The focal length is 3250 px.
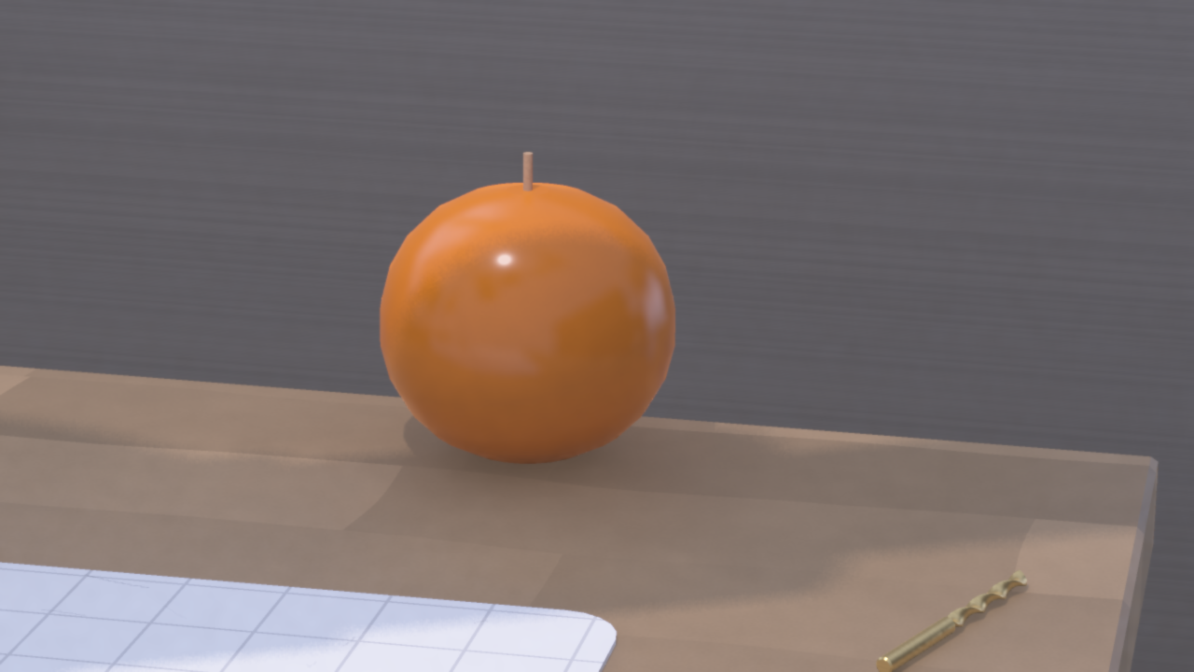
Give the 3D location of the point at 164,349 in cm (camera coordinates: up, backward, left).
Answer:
(-0.5, -114.1, 15.2)

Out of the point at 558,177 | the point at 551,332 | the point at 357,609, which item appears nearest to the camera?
the point at 357,609

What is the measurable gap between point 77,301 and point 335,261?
0.10 meters

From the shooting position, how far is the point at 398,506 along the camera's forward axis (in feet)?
2.81

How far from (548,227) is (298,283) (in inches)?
10.92

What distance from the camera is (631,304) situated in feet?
2.83

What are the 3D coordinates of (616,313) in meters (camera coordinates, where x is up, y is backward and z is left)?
(0.006, -0.857, -0.005)

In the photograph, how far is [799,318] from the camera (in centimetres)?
108.5

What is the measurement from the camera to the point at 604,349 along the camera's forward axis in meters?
0.86

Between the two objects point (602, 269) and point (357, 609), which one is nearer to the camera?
point (357, 609)

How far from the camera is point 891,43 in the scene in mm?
1052

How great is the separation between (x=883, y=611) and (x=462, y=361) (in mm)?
138

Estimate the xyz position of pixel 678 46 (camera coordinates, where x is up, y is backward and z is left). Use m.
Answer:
(0.095, -1.068, -0.027)

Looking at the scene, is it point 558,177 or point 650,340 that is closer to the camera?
point 650,340

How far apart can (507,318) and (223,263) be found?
11.72 inches

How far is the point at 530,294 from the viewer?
33.47 inches

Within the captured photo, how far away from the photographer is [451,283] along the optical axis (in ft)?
2.81

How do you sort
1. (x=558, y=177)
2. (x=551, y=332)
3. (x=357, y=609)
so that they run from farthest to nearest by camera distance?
(x=558, y=177) > (x=551, y=332) > (x=357, y=609)

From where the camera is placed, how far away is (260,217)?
111.9 cm

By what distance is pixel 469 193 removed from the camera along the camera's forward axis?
883mm

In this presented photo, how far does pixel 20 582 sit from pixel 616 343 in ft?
0.55

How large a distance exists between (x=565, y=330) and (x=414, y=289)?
4.4 cm
